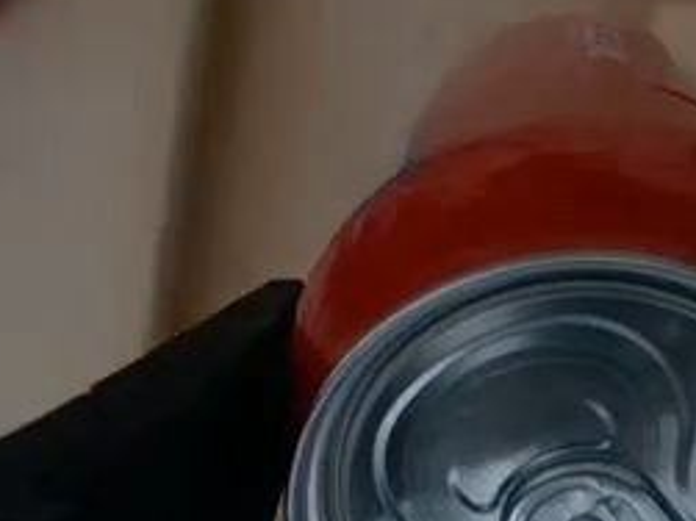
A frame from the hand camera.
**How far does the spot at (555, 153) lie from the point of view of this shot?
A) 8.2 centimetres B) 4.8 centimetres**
A

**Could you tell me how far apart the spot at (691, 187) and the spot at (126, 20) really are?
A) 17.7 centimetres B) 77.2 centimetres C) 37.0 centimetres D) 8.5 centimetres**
A

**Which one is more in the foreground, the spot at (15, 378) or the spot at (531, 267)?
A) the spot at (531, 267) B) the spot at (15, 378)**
A

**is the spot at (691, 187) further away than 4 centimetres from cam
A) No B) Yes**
B

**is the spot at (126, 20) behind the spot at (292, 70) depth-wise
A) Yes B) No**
B

